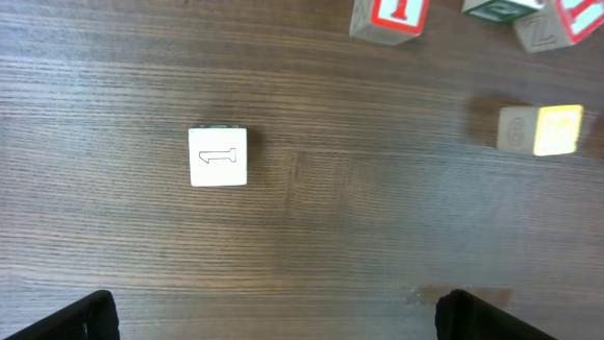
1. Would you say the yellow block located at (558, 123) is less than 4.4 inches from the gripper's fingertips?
No.
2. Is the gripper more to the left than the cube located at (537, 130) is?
Yes.
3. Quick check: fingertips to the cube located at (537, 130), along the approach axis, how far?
0.127 meters.
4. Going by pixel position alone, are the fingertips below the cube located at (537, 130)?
Yes.
